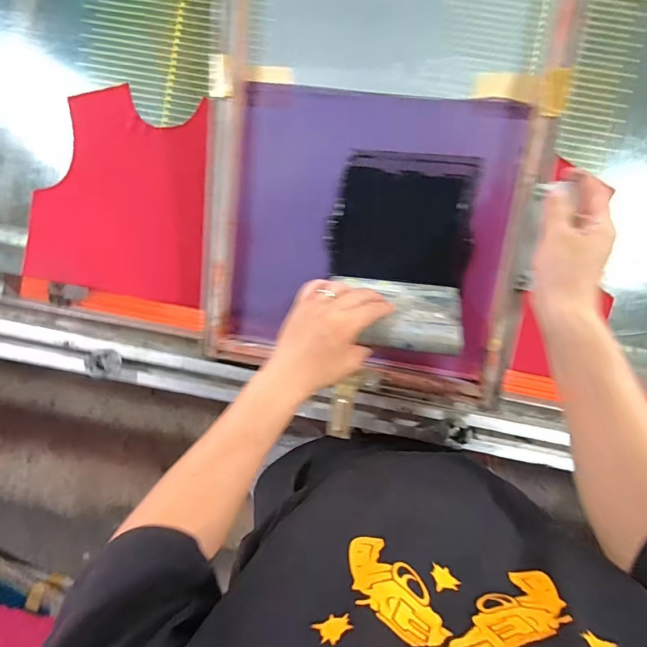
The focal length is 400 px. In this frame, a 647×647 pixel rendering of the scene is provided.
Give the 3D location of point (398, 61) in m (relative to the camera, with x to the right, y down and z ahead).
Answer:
(0.092, -0.324, 0.505)

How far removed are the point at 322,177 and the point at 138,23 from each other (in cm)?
35.9

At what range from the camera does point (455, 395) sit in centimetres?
52.2

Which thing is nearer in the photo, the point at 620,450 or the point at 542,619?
the point at 542,619

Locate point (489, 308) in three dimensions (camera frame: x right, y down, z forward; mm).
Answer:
(206, -18, 502)

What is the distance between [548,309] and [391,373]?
0.21 m

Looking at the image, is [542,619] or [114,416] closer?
[542,619]

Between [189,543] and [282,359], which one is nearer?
[189,543]

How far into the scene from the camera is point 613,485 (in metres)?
0.34

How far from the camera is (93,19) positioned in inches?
23.36

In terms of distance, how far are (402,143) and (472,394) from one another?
0.33m

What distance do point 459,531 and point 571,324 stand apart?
21.0 centimetres

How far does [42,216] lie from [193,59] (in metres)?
0.32

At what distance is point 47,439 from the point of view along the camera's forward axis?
1420mm

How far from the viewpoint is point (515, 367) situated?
607mm

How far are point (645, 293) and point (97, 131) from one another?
81.3 centimetres

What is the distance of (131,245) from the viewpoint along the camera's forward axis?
0.61 meters

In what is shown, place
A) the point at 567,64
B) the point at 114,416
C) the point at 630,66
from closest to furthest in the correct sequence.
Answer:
the point at 567,64 < the point at 630,66 < the point at 114,416

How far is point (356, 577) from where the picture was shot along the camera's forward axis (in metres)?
0.28

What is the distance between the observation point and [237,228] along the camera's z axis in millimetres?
552

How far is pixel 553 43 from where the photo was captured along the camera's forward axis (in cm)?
43.6

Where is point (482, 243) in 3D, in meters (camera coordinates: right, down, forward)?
(0.195, -0.097, 0.496)

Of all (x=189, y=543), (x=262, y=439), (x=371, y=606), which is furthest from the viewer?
(x=262, y=439)
